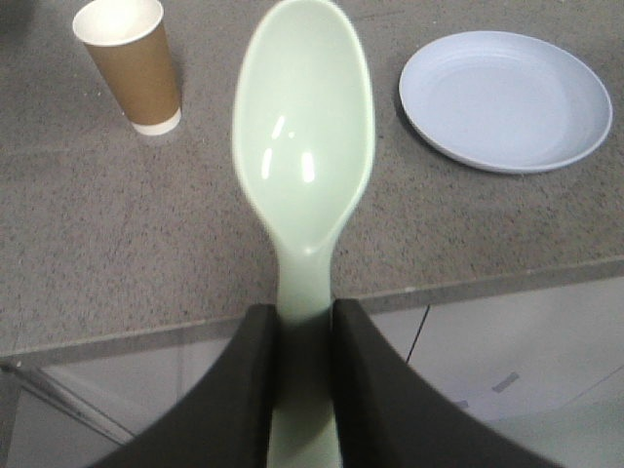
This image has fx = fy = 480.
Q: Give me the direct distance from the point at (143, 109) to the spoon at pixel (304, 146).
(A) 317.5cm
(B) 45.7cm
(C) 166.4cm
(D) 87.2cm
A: B
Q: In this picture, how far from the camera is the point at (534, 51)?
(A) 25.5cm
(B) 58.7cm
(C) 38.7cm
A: B
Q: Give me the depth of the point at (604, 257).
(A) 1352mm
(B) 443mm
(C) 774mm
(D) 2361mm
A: B
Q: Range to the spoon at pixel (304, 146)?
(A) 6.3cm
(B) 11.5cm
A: B
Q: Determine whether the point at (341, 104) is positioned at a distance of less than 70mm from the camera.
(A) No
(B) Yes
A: A
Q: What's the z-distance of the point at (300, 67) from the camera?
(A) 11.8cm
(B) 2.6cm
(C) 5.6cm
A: A
